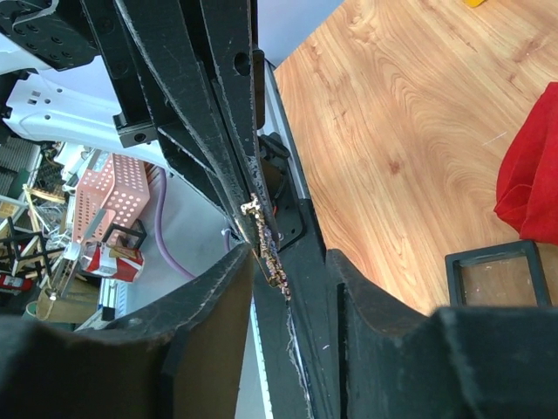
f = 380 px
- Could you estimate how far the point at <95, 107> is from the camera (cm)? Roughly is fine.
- 42 cm
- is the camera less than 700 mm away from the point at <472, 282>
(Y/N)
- Y
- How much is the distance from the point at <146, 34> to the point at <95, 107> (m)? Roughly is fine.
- 0.33 m
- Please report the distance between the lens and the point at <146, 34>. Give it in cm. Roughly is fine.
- 14 cm
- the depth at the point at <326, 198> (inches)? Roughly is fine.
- 19 in
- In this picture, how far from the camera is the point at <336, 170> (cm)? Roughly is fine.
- 48 cm
